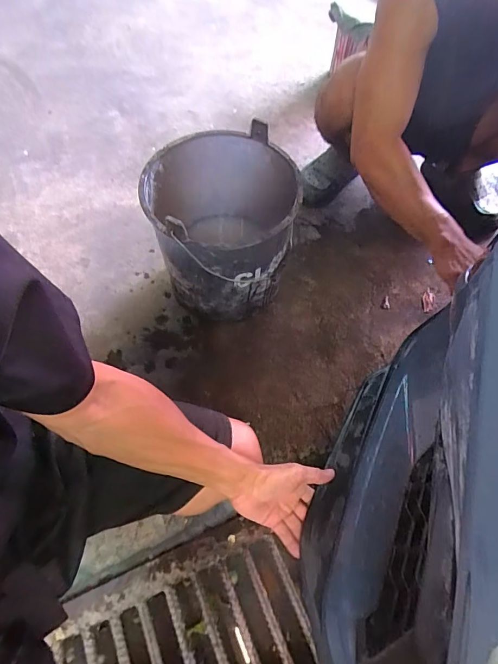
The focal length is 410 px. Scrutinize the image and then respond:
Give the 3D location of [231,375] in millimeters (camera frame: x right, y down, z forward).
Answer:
(-37, 92, 870)

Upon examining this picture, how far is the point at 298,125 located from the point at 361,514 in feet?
3.889

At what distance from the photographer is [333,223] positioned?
1.092 m

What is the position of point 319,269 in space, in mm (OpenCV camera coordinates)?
(175, -155, 1011)

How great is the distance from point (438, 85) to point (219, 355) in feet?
2.573

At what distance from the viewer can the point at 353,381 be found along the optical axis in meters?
0.884

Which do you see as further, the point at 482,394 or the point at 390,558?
the point at 390,558

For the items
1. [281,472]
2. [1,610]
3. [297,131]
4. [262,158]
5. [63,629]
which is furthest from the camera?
[297,131]

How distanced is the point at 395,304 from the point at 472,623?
80.7 centimetres

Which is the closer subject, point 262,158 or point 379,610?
point 379,610

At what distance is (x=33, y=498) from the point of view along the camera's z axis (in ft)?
1.488

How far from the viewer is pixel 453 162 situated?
1.082 meters

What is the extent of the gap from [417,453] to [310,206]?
2.396 feet

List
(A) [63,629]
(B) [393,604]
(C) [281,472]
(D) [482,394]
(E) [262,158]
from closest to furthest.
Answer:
(D) [482,394] < (B) [393,604] < (C) [281,472] < (A) [63,629] < (E) [262,158]

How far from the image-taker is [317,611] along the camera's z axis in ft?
1.656

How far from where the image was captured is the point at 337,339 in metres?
0.920

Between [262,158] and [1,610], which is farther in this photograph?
[262,158]

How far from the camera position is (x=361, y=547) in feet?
1.678

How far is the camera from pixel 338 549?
1.732 feet

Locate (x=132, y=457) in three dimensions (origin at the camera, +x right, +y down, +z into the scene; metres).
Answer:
(-0.129, 0.139, 0.448)

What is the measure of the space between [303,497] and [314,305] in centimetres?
48.6

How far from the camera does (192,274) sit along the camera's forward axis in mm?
773

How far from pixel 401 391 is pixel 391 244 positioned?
558 mm
